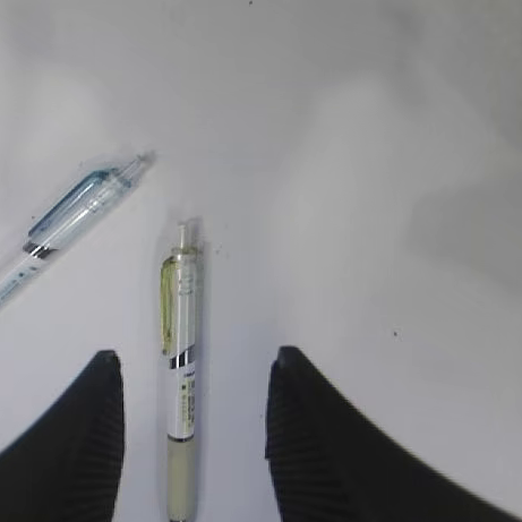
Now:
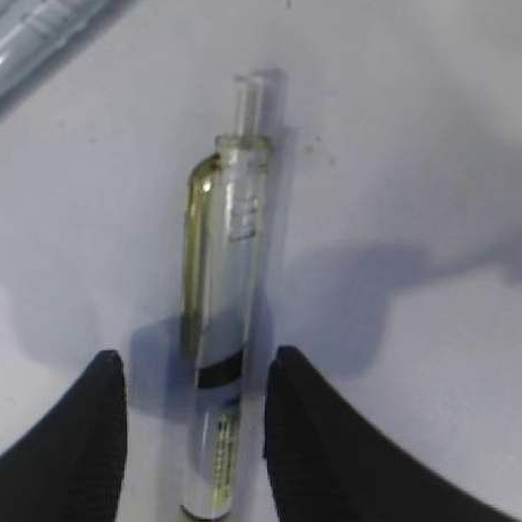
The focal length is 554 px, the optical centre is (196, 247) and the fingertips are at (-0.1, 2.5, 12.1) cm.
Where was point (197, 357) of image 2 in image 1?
[169, 353]
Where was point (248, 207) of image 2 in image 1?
[188, 279]
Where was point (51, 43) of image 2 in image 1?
[96, 213]
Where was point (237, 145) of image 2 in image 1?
[180, 252]
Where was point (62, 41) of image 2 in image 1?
[101, 212]
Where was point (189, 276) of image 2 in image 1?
[164, 313]
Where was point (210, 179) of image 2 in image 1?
[170, 268]
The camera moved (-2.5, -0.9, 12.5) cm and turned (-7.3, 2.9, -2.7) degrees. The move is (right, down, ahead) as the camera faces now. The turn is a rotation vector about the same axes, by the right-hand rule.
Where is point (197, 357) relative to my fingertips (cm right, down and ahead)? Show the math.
In image 1: (169, 353)
Lens distortion: small
Without the rotation = (169, 353) rotated by (7.3, -2.9, 2.7) degrees = (138, 279)
Parallax in y = 279 - 357 = -78 px
Pixels from centre = 279 - 247 = 32 px
Depth = (focal length * move down - pixels from centre * move ahead) / parallax = (554 * (-0.9) - 32 * 12.5) / (-78) = (-498.6 - 400) / (-78) = -898.6 / (-78) = 11.5 cm
Right of the camera = (x - centre x) * depth / focal length = (197 - 196) * 11.5 / 554 = 0.0 cm
Down from the camera = (y - centre y) * depth / focal length = (357 - 247) * 11.5 / 554 = 2.3 cm
From the fingertips = (right, down, depth) - fingertips = (0.0, 2.3, 11.5) - (-0.1, 2.5, 12.1) = (0.1, -0.2, -0.6) cm
Is that point where the fingertips would close? yes
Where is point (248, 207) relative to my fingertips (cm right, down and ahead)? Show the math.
In image 1: (188, 279)
Lens distortion: small
Without the rotation = (188, 279) rotated by (7.3, -2.9, 2.7) degrees = (160, 207)
Parallax in x = 160 - 248 = -88 px
Pixels from centre = 160 - 196 = -36 px
Depth = (focal length * move right - pixels from centre * move ahead) / parallax = (554 * (-2.5) - (-36) * 12.5) / (-88) = (-1385 - (-450)) / (-88) = -935 / (-88) = 10.6 cm
Right of the camera = (x - centre x) * depth / focal length = (248 - 196) * 10.6 / 554 = 1.0 cm
Down from the camera = (y - centre y) * depth / focal length = (207 - 247) * 10.6 / 554 = -0.8 cm
From the fingertips = (right, down, depth) - fingertips = (1.0, -0.8, 10.6) - (-0.1, 2.5, 12.1) = (1.1, -3.3, -1.5) cm
Is that point where the fingertips would close? no
